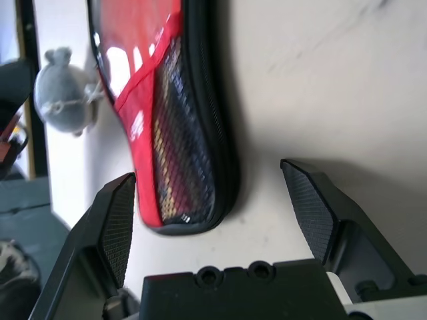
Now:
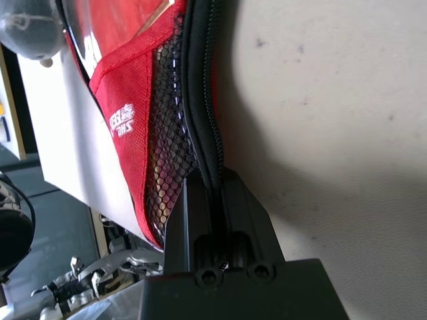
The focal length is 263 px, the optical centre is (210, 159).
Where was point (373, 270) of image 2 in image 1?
out of view
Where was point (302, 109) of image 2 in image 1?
hidden
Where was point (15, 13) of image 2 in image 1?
[53, 101]
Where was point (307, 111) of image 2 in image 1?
hidden
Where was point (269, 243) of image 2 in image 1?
on the gripper
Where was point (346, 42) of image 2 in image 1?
[287, 251]
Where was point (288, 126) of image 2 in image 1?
hidden
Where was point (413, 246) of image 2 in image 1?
out of view
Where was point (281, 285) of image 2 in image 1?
on the gripper
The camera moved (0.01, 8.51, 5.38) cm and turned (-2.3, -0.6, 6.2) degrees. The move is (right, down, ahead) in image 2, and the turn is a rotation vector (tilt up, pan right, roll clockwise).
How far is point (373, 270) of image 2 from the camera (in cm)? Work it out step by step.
In image 1: out of view, so can't triangulate
Depth by eye ≈ 10.4 cm
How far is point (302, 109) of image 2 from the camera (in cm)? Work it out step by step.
In image 1: hidden, so can't triangulate
Depth by eye ≈ 11.4 cm
